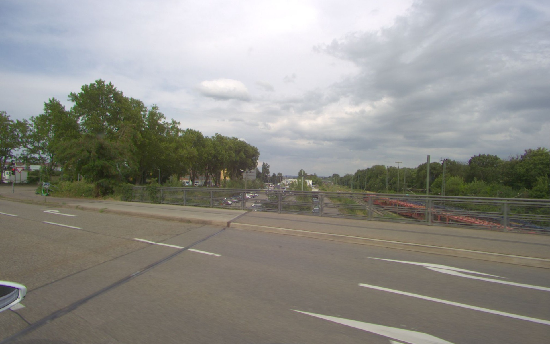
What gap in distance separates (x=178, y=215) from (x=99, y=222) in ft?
9.61

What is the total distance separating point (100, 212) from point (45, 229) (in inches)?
229

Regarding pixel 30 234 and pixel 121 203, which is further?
pixel 121 203

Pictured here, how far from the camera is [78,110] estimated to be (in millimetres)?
54594

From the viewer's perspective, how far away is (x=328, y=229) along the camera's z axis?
9100mm

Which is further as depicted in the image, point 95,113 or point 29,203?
point 95,113

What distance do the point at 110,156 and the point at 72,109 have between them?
4627 cm

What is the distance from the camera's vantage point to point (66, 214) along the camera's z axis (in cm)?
1296

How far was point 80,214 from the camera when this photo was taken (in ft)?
42.7

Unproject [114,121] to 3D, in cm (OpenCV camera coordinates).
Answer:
(-3187, -1063, 5562)

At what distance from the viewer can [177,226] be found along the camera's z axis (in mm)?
10338

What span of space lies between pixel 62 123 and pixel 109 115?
7.99 meters

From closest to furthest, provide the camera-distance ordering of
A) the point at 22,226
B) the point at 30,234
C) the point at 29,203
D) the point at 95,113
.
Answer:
the point at 30,234 < the point at 22,226 < the point at 29,203 < the point at 95,113

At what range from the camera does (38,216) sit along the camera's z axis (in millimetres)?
12054

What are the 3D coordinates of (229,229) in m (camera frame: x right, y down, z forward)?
(-1.55, 1.69, 9.50)

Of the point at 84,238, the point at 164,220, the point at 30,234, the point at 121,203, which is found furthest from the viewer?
the point at 121,203

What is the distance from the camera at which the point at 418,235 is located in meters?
8.31

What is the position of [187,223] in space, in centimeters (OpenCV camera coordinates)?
(-348, 175, 1118)

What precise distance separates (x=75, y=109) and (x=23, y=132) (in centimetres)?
1648

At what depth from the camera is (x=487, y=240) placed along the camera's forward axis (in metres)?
7.58

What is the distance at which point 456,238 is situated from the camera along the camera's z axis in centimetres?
783

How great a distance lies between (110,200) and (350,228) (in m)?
17.6
